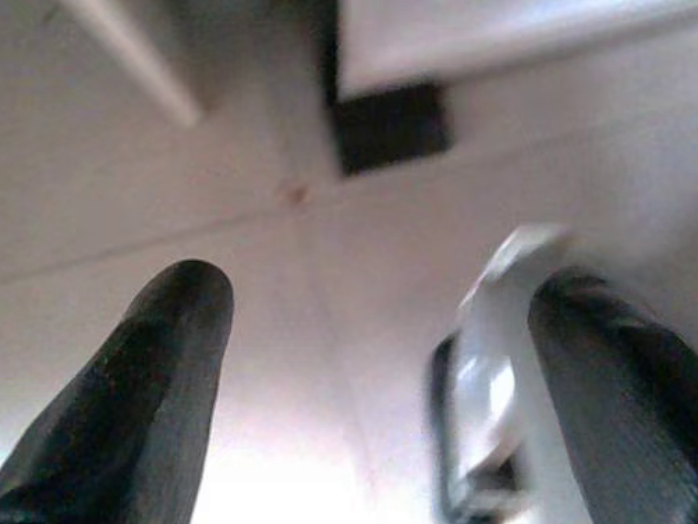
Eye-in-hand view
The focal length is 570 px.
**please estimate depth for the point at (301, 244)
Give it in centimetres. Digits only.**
55.7

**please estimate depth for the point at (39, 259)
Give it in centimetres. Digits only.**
54.7

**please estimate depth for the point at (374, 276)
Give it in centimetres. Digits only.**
55.6

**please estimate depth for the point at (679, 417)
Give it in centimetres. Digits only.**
6.3

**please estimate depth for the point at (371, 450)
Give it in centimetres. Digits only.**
54.9

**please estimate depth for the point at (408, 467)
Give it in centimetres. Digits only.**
54.9

